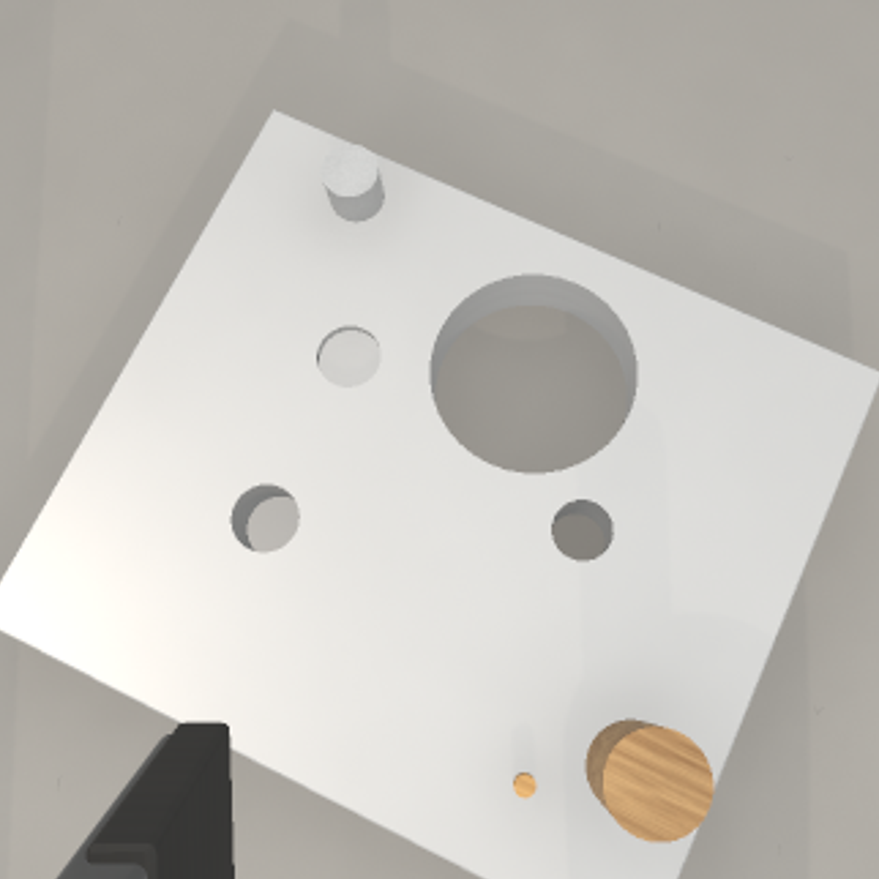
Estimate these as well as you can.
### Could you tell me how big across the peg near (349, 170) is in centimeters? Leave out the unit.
1.5

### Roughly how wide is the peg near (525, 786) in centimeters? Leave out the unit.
0.5

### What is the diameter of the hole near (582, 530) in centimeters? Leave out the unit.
1.5

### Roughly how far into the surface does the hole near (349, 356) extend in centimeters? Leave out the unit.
0.3

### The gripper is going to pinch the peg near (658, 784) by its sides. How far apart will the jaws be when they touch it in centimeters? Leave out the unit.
2.2

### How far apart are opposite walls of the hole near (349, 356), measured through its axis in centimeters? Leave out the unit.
1.7

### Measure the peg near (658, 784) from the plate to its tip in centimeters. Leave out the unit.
4.1

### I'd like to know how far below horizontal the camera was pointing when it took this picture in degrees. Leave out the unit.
76

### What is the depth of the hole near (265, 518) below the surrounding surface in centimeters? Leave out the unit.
1.7

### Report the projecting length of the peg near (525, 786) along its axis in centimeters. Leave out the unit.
0.6

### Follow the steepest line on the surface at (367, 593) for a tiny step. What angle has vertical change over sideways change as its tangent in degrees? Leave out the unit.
0

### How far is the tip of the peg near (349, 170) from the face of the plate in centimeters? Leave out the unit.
1.5

